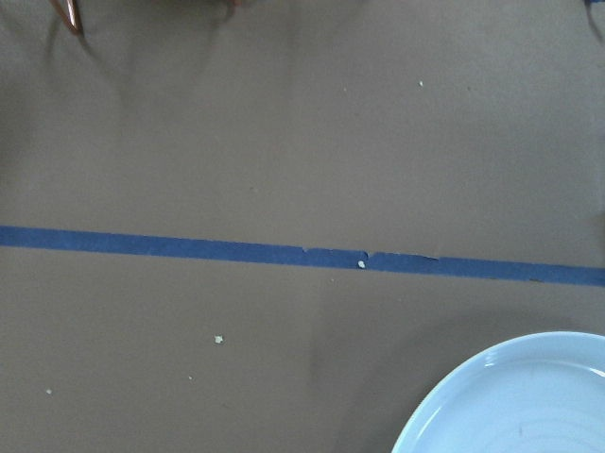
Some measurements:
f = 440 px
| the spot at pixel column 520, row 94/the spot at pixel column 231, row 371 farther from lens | The spot at pixel column 520, row 94. |
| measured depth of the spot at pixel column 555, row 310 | 225 millimeters. |
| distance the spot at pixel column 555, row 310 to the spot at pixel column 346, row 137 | 140 millimeters. |
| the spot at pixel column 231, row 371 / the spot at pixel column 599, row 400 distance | 179 millimeters. |
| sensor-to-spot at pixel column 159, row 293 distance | 208 millimeters. |
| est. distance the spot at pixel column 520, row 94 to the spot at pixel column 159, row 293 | 225 millimeters. |
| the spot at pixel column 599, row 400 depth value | 213 millimeters. |
